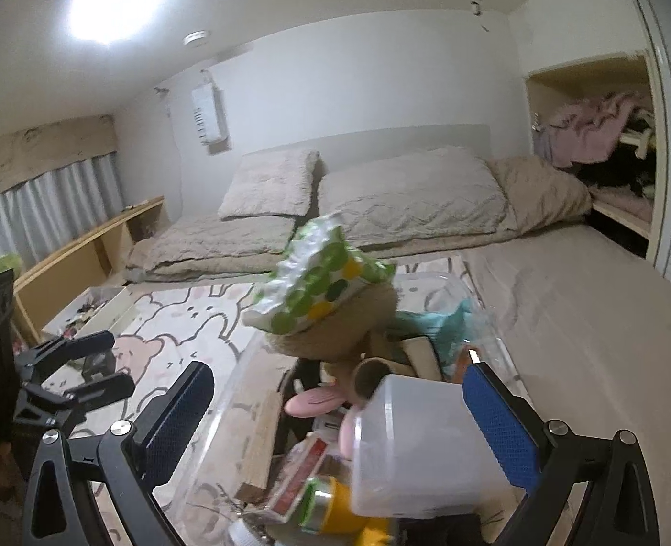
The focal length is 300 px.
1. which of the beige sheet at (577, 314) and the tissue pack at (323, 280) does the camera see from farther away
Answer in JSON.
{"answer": "beige sheet"}
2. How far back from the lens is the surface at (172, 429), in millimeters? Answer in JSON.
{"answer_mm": 72}
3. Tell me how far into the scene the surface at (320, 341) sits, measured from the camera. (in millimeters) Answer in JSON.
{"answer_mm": 282}
